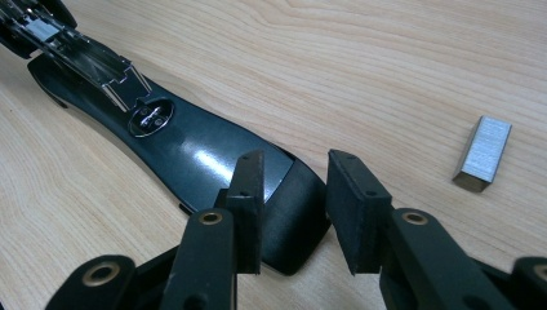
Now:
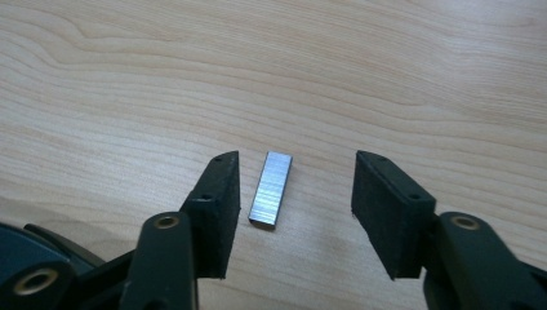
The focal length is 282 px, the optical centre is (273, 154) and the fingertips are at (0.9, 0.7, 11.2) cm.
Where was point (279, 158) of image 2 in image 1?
[495, 125]
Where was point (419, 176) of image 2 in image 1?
out of view
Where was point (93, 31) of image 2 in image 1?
[298, 2]
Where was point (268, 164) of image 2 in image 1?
[483, 129]
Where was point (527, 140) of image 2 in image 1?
out of view
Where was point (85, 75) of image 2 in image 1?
[290, 34]
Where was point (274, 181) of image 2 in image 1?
[489, 145]
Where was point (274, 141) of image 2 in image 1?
[479, 113]
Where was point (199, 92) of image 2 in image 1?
[396, 59]
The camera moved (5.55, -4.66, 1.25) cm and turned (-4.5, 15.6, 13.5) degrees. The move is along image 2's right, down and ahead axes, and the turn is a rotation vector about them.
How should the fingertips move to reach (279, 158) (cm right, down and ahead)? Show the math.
Match in image 1: (495, 125)
Lens distortion: small
Corrected for the turn = (495, 125) rotated by (4.5, -15.6, -13.5) degrees = (380, 72)
Shift in x = 380 - 279 = 101 px
Pixels from centre = 380 - 273 = 107 px
Depth = (focal length * move right - pixels from centre * move ahead) / shift = (282 * 5.55 - 107 * 1.25) / 101 = (1565.1 - 133.75) / 101 = 1431.35 / 101 = 14.2 cm
Right of the camera = (x - centre x) * depth / focal length = (279 - 273) * 14.2 / 282 = 0.3 cm
Down from the camera = (y - centre y) * depth / focal length = (158 - 154) * 14.2 / 282 = 0.2 cm
From the fingertips = (right, down, depth) - fingertips = (0.3, 0.2, 14.2) - (0.9, 0.7, 11.2) = (-0.6, -0.5, 3.0) cm
Would closing now pinch that exact spot? no
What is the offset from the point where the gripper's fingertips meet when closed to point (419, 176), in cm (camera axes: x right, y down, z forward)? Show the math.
Match in image 1: out of view, so can't triangulate
Depth by eye ≈ 14.3 cm
Right of the camera = (x - centre x) * depth / focal length = (419 - 273) * 14.3 / 282 = 7.4 cm
Down from the camera = (y - centre y) * depth / focal length = (176 - 154) * 14.3 / 282 = 1.1 cm
From the fingertips = (right, down, depth) - fingertips = (7.4, 1.1, 14.3) - (0.9, 0.7, 11.2) = (6.5, 0.4, 3.1) cm
Would closing now pinch that exact spot? no
